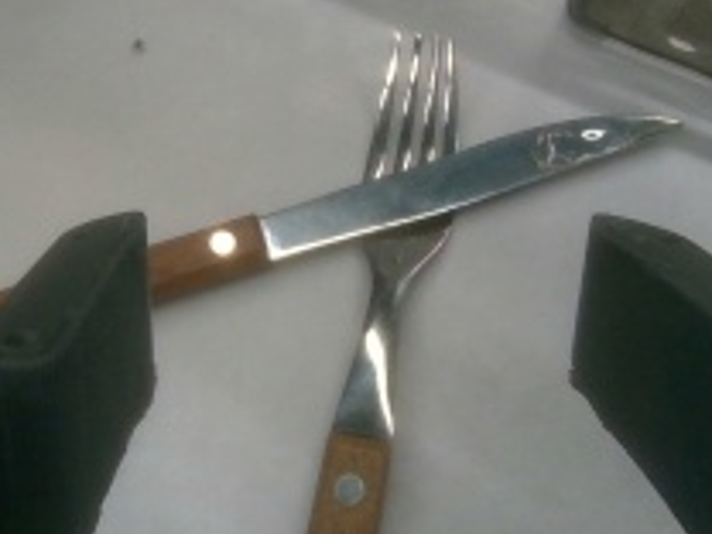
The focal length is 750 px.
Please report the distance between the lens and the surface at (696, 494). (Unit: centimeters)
Maybe 8.3 centimeters.
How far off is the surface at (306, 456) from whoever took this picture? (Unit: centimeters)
I'd estimate 16.4 centimeters.
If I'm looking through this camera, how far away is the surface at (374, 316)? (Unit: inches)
I'd estimate 7.0 inches.
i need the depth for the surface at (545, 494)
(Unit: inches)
It's about 6.2 inches away.
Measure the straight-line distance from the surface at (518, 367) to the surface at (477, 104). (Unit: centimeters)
7.4 centimeters
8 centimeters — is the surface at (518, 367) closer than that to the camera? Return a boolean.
false
